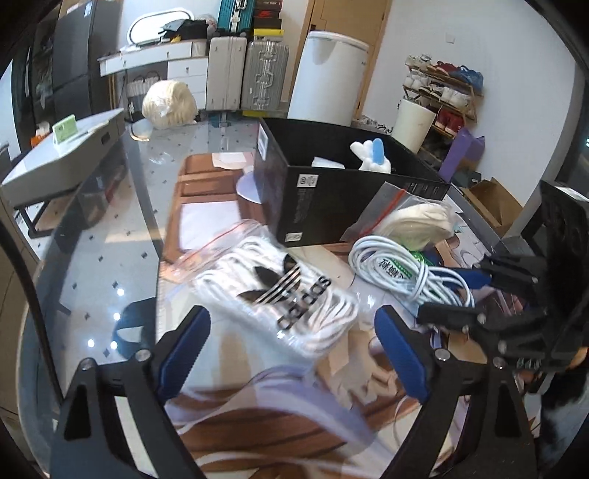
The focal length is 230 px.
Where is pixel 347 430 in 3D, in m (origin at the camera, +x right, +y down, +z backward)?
(0.031, 0.107, -0.095)

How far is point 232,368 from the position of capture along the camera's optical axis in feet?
0.371

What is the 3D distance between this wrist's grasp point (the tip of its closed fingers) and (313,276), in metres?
0.022

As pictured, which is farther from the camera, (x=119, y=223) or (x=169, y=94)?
(x=169, y=94)

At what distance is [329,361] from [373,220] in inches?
4.11

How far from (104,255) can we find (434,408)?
9.13 inches

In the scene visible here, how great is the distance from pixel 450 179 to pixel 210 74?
6.466ft

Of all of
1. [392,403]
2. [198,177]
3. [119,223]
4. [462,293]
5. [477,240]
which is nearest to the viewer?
[392,403]

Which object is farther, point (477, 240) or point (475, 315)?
point (477, 240)

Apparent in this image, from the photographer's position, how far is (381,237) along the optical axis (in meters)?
0.154

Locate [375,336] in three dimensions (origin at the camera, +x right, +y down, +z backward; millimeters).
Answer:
(58, 65, -143)

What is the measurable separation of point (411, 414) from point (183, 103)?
0.534 meters

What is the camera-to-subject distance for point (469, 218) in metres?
0.316

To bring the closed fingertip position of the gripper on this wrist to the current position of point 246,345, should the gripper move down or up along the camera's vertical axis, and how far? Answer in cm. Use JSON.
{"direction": "down", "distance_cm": 2.6}

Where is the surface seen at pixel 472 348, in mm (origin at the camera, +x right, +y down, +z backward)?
(164, 95, -142)

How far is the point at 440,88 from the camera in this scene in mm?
1081

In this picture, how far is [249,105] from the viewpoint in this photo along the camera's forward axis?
1.658m

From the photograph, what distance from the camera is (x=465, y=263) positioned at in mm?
222

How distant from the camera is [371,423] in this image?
0.323 feet

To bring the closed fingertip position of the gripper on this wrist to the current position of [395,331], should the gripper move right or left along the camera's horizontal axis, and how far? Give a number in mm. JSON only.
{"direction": "right", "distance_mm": 46}

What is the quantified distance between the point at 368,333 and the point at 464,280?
0.318 feet

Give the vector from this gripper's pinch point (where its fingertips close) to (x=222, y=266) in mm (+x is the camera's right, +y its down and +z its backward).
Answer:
(-44, -21, -8)

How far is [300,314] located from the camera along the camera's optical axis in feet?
0.391

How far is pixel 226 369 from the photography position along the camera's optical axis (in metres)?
0.112

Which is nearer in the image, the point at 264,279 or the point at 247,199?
the point at 264,279

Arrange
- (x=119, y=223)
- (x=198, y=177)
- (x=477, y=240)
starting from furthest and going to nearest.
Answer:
1. (x=477, y=240)
2. (x=198, y=177)
3. (x=119, y=223)

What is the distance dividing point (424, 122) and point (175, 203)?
0.474m
